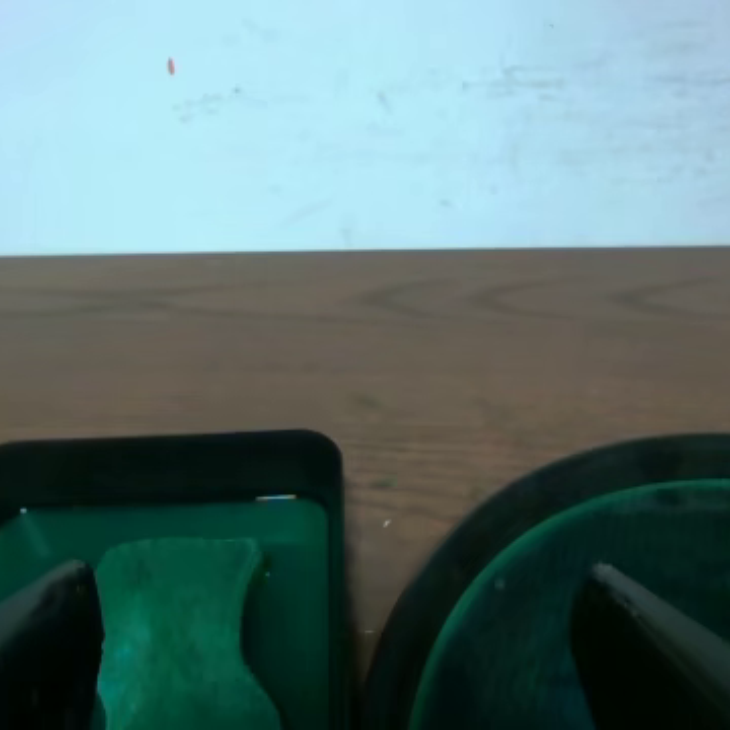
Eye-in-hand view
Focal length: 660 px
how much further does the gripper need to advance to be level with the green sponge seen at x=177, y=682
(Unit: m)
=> 0.09
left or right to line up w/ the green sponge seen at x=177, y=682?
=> left
